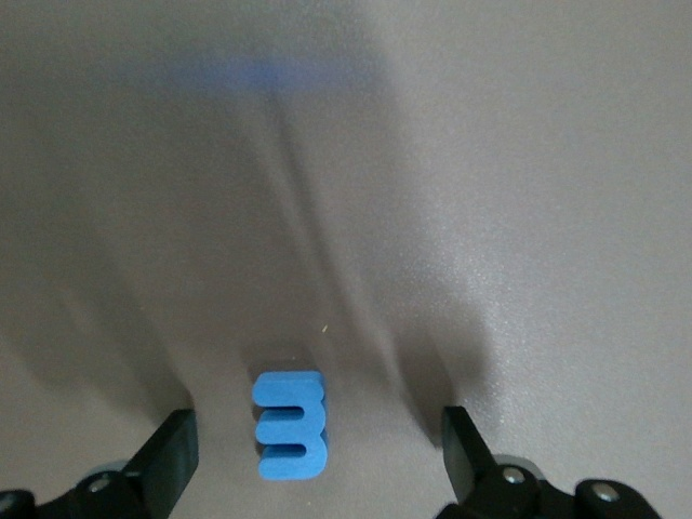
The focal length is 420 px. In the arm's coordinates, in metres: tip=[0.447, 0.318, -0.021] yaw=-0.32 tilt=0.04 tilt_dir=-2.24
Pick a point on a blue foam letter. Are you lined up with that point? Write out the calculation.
Blue foam letter: at (290, 424)
Going straight down, the gripper lands at: (320, 413)
Gap right in the picture ~ -0.009 m
Gap up in the picture ~ 0.009 m (as if seen from straight overhead; perspective puts the point's pixel below the landing spot)
Picture right, in the arm's axes = (cos(yaw), sin(yaw)) = (cos(-0.32), sin(-0.32)) = (0.949, -0.315)
Picture up, in the arm's axes = (-sin(yaw), cos(yaw)) = (0.315, 0.949)
Move = gap right * picture right + gap up * picture up = -0.009 * (0.949, -0.315) + 0.009 * (0.315, 0.949) = (-0.006, 0.011) m
New position = tip + move = (0.447, 0.318) + (-0.006, 0.011) = (0.441, 0.329) m
Distance to move = sqrt((-0.006)**2 + 0.011**2) = 0.013 m
Lined up (within 0.02 m)? 0.013 < 0.02, so yes
